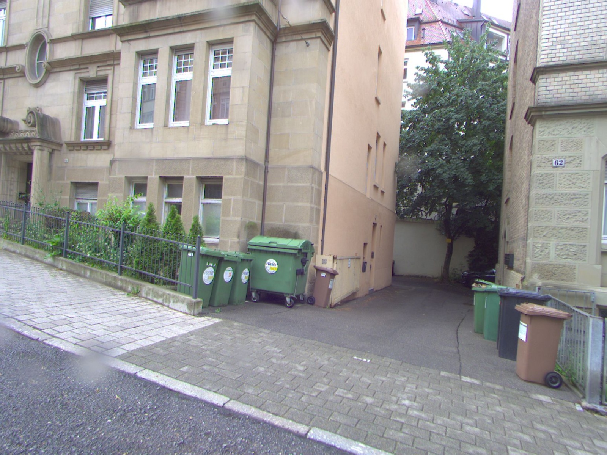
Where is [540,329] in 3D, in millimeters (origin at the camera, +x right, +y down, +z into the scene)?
(2917, 1211, 4482)

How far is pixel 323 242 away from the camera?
9.75m

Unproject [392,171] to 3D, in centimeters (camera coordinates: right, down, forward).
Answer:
(453, -270, 1892)

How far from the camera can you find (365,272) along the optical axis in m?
14.4

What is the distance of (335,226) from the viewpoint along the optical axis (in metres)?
10.7

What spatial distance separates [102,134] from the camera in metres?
12.6

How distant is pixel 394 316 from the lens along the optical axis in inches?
365

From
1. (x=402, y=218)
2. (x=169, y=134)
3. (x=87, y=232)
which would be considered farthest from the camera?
(x=402, y=218)

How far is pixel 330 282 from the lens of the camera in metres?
8.82

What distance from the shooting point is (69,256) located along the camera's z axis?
8369 millimetres

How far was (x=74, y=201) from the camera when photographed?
1214 cm

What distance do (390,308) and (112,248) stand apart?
25.8ft

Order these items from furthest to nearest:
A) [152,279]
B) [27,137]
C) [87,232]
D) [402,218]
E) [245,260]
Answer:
[402,218]
[27,137]
[87,232]
[245,260]
[152,279]

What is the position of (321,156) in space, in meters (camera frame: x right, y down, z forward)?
(0.48, -1.75, 9.64)

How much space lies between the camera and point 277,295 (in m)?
8.47

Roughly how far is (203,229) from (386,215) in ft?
37.9

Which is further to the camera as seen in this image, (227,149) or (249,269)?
(227,149)

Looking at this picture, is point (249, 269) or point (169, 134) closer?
point (249, 269)

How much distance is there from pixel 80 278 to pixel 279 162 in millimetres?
4956

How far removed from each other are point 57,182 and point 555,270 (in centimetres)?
1389

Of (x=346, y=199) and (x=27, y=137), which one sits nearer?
(x=346, y=199)

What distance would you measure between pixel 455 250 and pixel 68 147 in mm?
22874

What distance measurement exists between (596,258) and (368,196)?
28.2 feet
